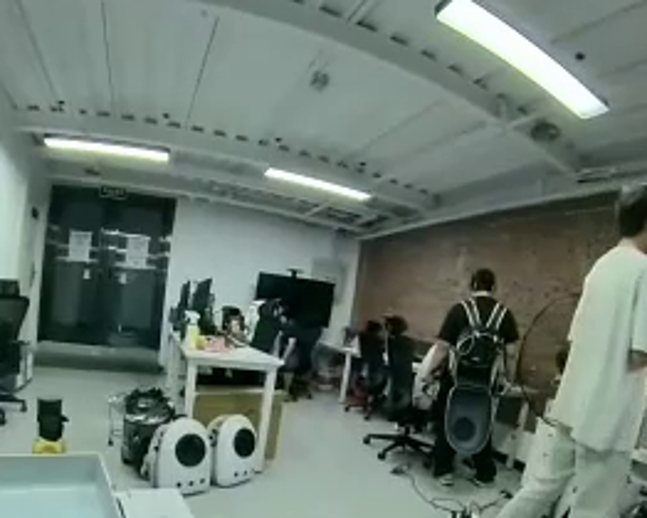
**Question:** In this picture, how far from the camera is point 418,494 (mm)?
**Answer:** about 2103 mm

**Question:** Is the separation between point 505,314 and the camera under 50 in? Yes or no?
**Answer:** no

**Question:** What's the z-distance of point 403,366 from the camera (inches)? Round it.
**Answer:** about 112 in

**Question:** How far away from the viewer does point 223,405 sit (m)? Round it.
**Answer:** about 2.07 m

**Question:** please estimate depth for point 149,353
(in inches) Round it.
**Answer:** about 164 in

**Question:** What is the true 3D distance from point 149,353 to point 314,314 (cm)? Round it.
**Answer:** about 219 cm

